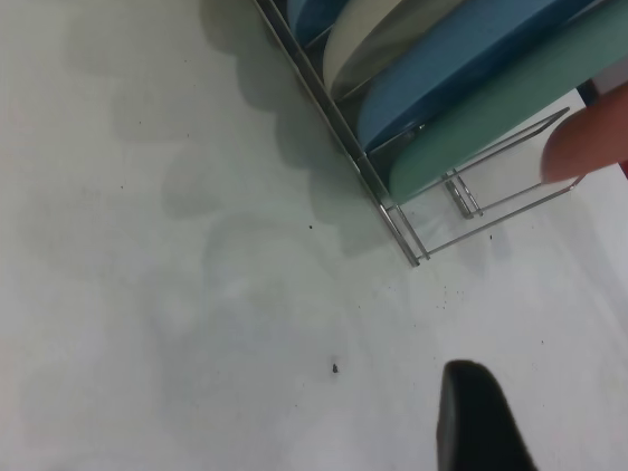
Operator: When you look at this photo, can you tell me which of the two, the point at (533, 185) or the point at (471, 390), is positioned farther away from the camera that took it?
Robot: The point at (533, 185).
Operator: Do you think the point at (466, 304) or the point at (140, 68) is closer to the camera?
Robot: The point at (140, 68).
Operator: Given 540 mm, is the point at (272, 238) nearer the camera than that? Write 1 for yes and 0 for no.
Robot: 1
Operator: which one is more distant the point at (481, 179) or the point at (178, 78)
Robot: The point at (481, 179).
